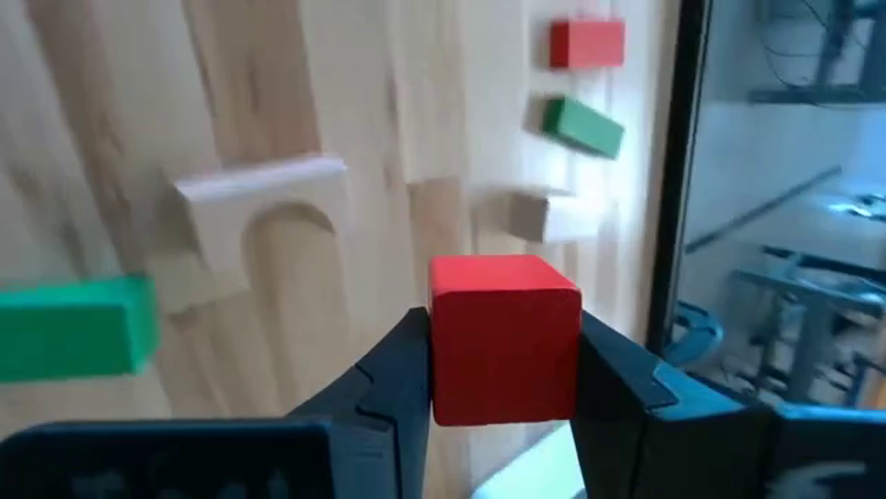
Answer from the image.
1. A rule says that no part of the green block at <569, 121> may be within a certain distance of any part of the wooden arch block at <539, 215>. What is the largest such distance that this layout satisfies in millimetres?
32
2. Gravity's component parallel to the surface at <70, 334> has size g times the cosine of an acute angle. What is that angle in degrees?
69
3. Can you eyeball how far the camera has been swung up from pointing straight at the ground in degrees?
41
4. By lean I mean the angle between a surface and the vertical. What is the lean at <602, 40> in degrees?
90
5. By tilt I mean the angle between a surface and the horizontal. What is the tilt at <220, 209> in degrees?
3
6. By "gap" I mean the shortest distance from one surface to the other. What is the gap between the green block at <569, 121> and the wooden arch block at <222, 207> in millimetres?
154
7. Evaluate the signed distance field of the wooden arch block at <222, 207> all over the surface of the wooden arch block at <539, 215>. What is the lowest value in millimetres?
131
